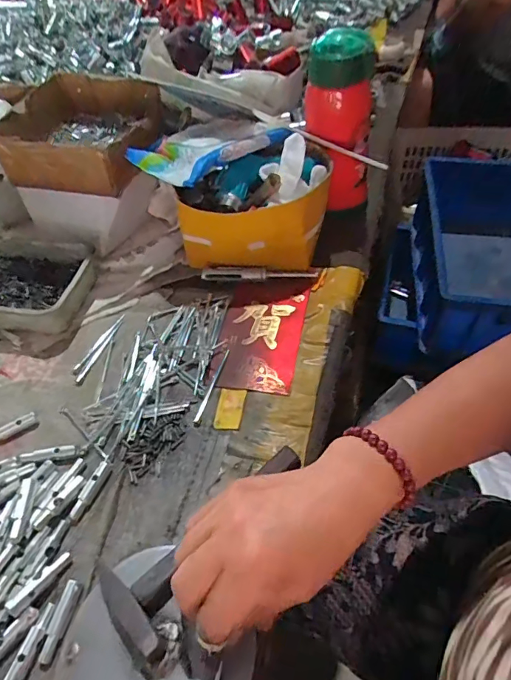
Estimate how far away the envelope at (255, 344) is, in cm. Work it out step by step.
Endpoints: (270, 280), (249, 391)
True span ≈ 12.1 cm
Span in the image = √((270 - 249)² + (391 - 280)²) = 113 px
Focal length ≈ 460 px
Depth = focal length × true span / span in the image = 460 × 12.1 / 113 = 49.3 cm
